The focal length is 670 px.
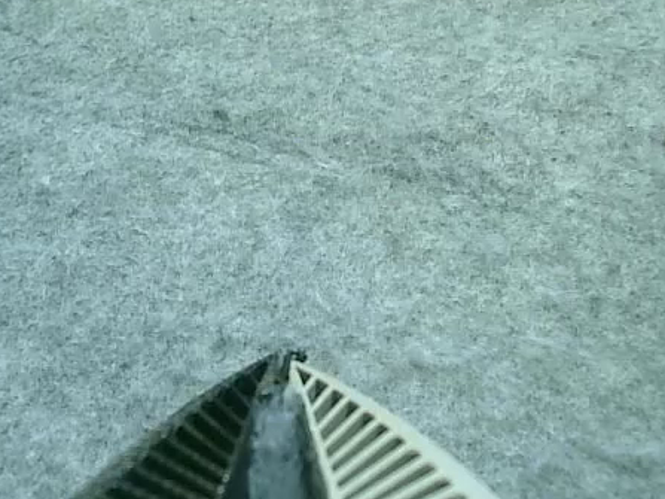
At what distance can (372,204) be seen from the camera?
199 millimetres

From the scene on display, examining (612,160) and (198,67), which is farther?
(198,67)

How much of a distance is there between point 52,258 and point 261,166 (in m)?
0.069

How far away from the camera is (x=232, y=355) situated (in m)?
0.180

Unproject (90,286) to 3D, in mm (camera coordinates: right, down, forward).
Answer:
(-71, 11, 195)

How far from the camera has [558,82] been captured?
216 mm

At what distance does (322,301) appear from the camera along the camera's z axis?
18.5 centimetres

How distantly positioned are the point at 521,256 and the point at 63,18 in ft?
0.624

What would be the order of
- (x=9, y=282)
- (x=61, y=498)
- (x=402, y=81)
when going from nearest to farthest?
(x=61, y=498)
(x=9, y=282)
(x=402, y=81)

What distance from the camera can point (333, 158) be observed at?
0.209m

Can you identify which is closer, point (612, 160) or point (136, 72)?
point (612, 160)

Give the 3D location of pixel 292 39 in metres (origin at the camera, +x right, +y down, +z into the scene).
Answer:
(-0.014, -0.073, 0.237)

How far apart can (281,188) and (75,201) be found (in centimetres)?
6.6

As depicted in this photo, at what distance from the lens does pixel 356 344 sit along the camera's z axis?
0.178 metres

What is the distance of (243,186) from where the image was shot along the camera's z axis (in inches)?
8.17

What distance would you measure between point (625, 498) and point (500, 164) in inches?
3.80

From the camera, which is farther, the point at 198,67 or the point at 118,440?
the point at 198,67

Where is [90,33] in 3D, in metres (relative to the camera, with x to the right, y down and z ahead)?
(-0.089, -0.080, 0.249)

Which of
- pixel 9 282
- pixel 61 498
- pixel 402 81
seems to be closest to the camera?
pixel 61 498

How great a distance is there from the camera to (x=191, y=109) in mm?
225

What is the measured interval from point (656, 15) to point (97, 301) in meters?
0.200

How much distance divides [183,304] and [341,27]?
0.375ft

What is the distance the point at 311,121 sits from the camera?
0.714 feet
